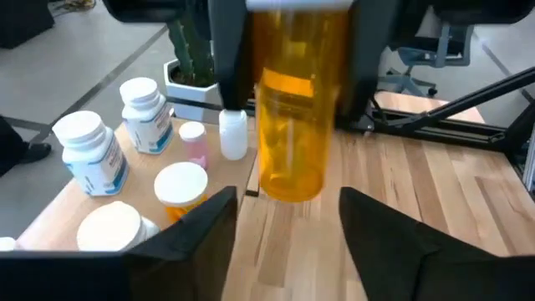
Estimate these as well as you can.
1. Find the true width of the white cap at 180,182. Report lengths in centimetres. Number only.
4.5
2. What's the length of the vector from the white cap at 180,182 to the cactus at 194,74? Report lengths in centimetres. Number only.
31.4
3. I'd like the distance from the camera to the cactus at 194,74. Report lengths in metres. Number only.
0.495
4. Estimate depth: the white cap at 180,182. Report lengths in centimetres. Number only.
23.7
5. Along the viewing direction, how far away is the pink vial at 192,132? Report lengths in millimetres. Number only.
293
